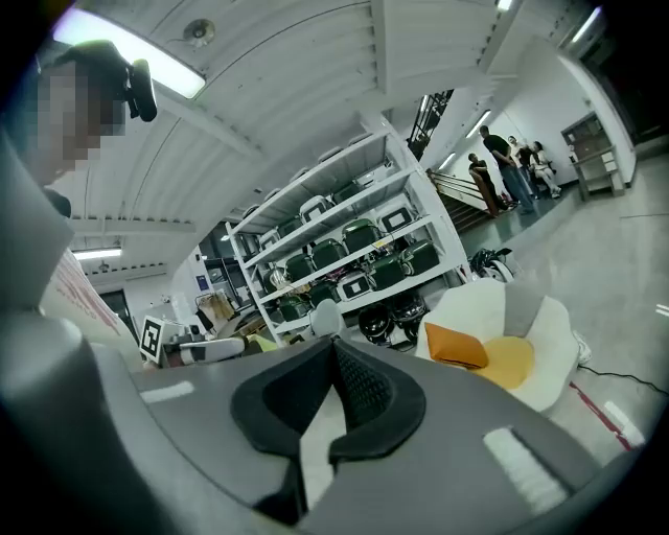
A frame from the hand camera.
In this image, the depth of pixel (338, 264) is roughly 1.32 metres.
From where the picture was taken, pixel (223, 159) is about 1.62 metres away.
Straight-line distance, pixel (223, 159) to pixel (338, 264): 2.08 metres.
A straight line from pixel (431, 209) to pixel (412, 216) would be 0.45 metres long.
